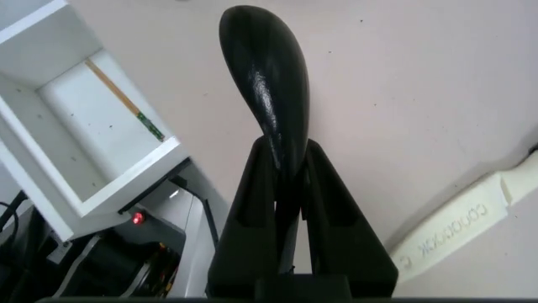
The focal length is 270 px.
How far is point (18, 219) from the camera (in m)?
0.634
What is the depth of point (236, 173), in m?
0.167
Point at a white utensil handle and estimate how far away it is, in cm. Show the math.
Pixel: (466, 223)
Edge pixels: (454, 197), (479, 235)
Apparent size = √((479 − 454)² + (235 − 197)²) = 45 px
Physical size ≈ 2.8 cm
Depth = focal length × physical size / apparent size = 270 × 2.8 / 45 = 16.8 cm
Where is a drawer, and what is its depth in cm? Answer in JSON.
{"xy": [92, 144], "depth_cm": 56.3}
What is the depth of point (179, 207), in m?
0.687
